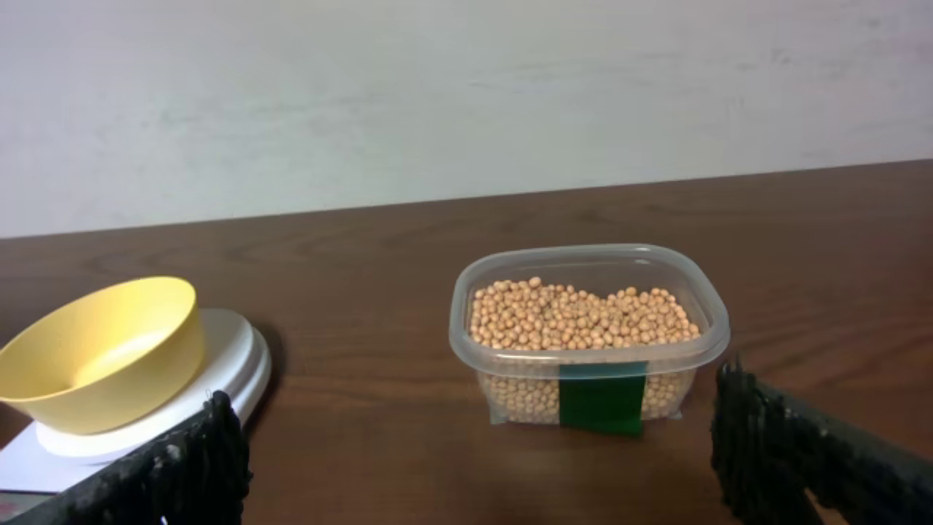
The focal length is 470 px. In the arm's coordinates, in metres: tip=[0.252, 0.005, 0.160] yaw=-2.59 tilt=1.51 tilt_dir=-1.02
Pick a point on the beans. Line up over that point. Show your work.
Beans: pixel (583, 312)
Spot straight below the gripper: below the image
Error right in the image ≈ 0.066 m
Error up in the image ≈ 0.180 m
Image right, in the arm's axes = (cos(yaw), sin(yaw)) = (cos(-2.59), sin(-2.59)) = (-0.852, -0.524)
Image up, in the arm's axes = (-sin(yaw), cos(yaw)) = (0.524, -0.852)
Move = error right × image right + error up × image up = 0.066 × (-0.852, -0.524) + 0.180 × (0.524, -0.852) = (0.038, -0.188) m
New position = tip + move = (0.252, 0.005) + (0.038, -0.188) = (0.290, -0.183) m
Length of the move = √(0.038² + (-0.188)²) = 0.192 m
Lined up before moving (within 0.02 m)? 0.192 ≥ 0.02, so no
